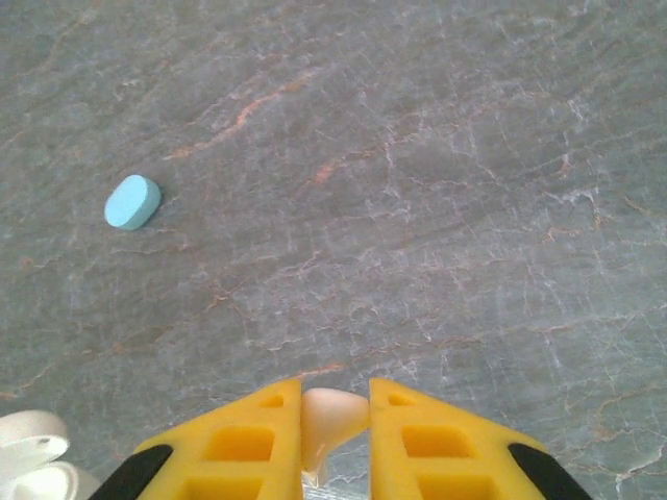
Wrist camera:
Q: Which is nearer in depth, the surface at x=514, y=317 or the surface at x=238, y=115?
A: the surface at x=514, y=317
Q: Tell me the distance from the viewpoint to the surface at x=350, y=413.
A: 3.6 in
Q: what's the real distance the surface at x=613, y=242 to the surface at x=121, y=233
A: 17.8 in
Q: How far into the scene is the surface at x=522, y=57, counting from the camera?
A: 12.9 in
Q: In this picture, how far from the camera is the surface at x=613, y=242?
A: 11.2 in
